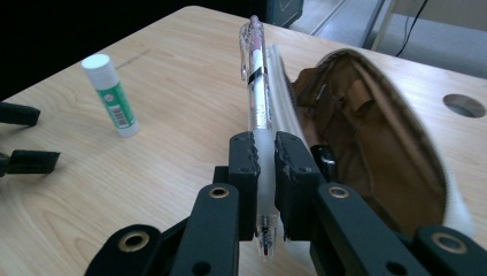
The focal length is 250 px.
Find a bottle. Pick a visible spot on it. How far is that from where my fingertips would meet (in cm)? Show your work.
Where the fingertips would meet: pixel (262, 152), depth ~ 11.2 cm
Bottle: pixel (97, 64), depth ~ 23.4 cm
Ahead = object depth - fingertip depth = 23.4 - 11.2 = 12.2 cm
Right of the fingertips ~ -14.6 cm
Down from the fingertips ~ -7.5 cm
Straight-line distance = sqrt(ahead**2 + right**2 + down**2) = sqrt(12.2**2 + (-14.6)**2 + (-7.5)**2) = 20.5 cm
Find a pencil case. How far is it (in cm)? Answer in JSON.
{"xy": [342, 107], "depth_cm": 24.2}
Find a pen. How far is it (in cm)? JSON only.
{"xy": [268, 232], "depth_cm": 8.7}
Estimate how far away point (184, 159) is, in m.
0.279
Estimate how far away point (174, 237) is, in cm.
6.4
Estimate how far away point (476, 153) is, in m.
0.281
